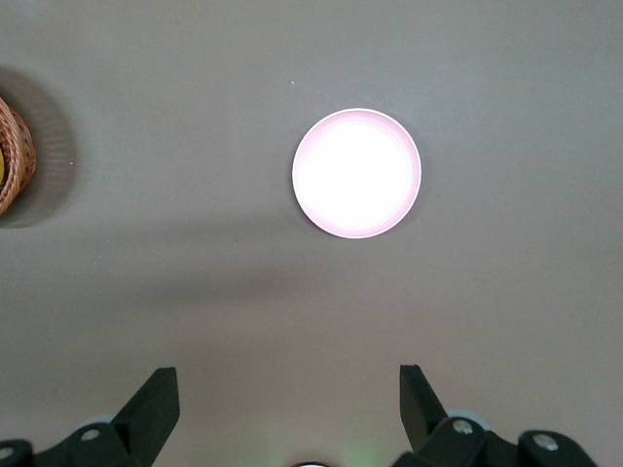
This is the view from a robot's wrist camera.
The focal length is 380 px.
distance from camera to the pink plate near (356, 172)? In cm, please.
About 58.7 cm.
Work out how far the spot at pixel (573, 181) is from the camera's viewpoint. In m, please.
It's 0.595 m away.
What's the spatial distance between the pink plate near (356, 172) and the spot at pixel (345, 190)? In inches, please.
About 1.3 in apart.
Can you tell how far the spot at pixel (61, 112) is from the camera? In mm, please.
That's 579 mm.
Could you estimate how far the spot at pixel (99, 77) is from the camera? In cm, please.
Estimated at 56.8 cm.
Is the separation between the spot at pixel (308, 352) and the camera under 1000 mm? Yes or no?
Yes
